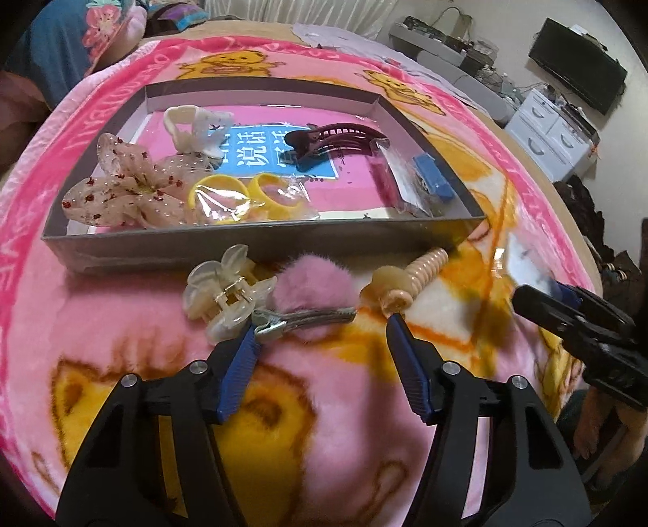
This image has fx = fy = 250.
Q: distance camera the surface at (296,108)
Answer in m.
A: 0.260m
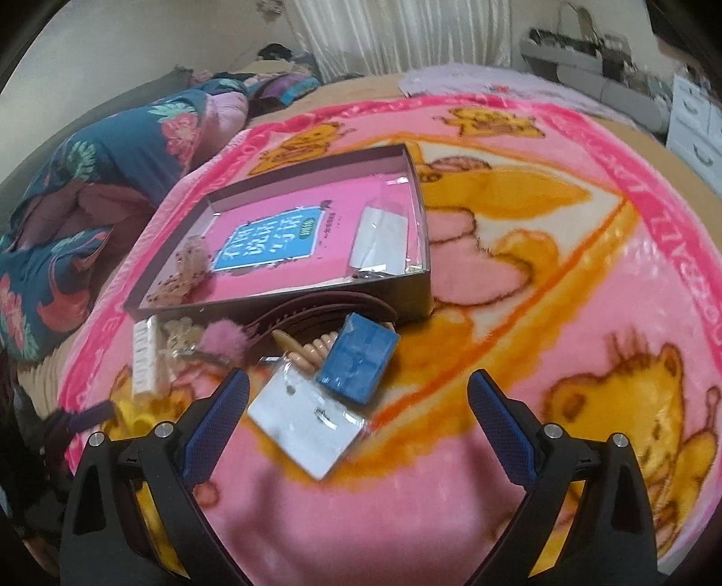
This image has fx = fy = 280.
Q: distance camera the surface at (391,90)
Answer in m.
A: 0.774m
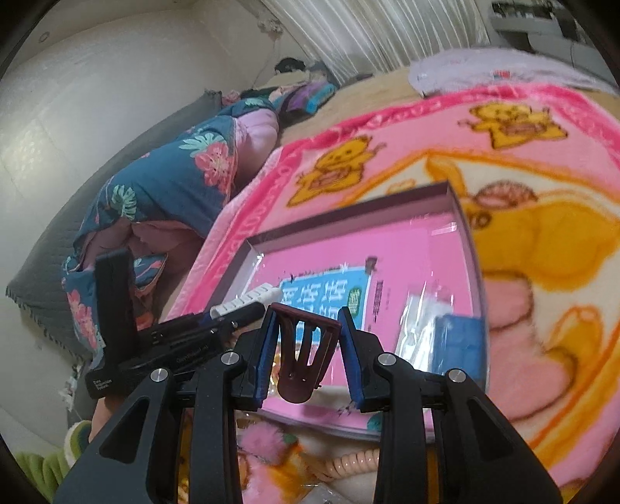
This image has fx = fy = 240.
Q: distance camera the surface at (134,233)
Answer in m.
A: 0.576m
